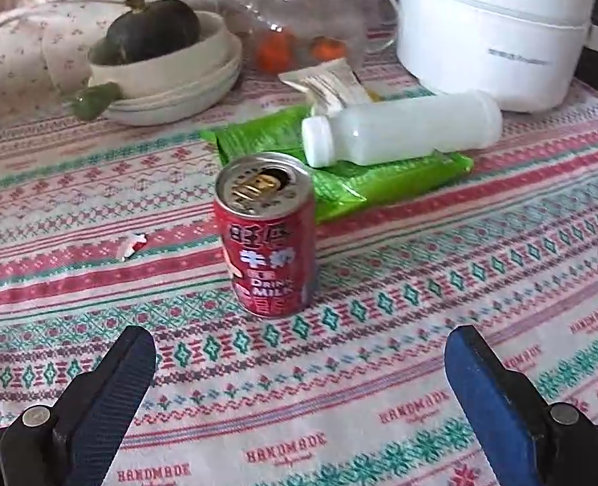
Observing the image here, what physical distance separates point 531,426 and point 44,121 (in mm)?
501

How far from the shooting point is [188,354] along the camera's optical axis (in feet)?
0.717

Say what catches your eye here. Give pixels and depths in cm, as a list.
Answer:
- white pot (494, 25): 29.1 cm
- red milk drink can (265, 234): 18.1 cm
- white plastic bottle (401, 136): 28.4 cm
- small cream packet (328, 85): 35.1 cm
- dark squash (160, 47): 33.6 cm
- small scrap (133, 245): 27.0 cm

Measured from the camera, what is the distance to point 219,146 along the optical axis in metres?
0.319

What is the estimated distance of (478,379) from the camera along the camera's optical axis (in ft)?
0.291

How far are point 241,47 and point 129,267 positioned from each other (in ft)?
0.843

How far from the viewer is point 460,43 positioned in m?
0.323

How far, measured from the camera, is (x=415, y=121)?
0.931 feet

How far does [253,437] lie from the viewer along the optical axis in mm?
187

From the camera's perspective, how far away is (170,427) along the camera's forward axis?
7.44 inches

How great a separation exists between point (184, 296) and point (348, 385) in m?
0.112

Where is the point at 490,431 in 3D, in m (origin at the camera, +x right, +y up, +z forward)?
(0.044, -0.044, 0.079)

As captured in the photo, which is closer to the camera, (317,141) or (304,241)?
(304,241)

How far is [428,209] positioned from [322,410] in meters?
0.165

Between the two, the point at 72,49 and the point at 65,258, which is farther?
the point at 72,49

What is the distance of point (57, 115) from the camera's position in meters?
0.397

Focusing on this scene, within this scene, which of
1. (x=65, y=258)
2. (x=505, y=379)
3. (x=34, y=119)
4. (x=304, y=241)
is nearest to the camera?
(x=505, y=379)

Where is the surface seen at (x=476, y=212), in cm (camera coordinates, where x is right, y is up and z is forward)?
(13.2, 2.2, 28.4)
